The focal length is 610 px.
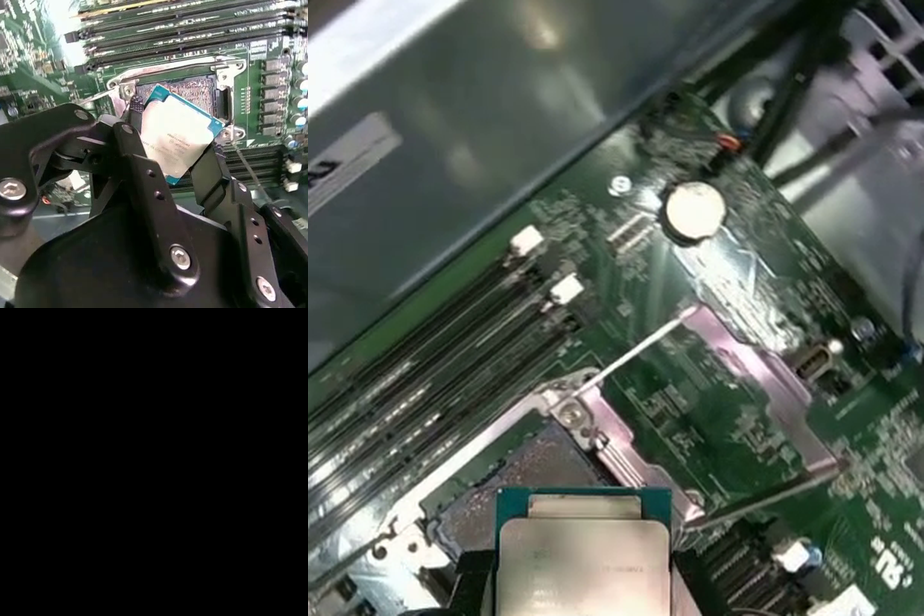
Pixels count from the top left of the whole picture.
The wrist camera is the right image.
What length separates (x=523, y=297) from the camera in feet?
0.674

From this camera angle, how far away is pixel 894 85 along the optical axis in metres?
0.242

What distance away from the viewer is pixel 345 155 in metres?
0.096

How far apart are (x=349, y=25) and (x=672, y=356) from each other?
0.169 meters

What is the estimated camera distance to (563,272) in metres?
0.206

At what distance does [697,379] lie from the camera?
8.56 inches

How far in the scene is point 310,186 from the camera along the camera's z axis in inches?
3.79

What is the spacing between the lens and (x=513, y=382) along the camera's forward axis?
205mm

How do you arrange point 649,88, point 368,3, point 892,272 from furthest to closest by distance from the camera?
point 892,272 > point 649,88 > point 368,3

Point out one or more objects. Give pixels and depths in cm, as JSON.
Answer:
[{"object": "cpu", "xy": [580, 603], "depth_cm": 14.5}, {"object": "green motherboard", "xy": [748, 420], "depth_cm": 21.9}]

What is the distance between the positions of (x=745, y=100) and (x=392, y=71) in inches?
7.30

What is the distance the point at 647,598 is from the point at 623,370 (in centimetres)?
8.3

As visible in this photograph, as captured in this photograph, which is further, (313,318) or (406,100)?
(313,318)

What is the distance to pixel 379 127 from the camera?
0.097 m

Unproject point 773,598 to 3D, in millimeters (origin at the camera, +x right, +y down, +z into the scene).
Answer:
(54, 100, 209)

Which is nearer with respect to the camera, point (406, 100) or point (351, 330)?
point (406, 100)

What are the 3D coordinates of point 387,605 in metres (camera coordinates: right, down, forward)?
(-0.078, 0.103, 0.195)

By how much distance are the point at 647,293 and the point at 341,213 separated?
0.123 m
